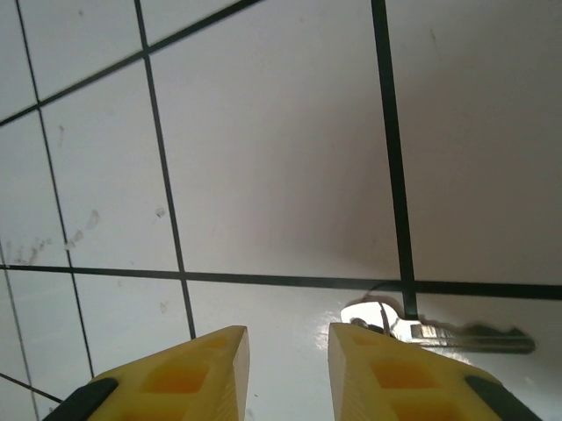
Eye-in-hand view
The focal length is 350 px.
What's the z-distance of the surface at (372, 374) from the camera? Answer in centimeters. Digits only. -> 6
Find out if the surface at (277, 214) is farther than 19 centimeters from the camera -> No.
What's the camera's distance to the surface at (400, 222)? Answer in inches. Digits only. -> 4
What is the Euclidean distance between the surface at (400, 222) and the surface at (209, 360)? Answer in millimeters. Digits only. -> 67
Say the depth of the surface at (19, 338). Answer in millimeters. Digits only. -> 272
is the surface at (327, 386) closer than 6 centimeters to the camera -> No.
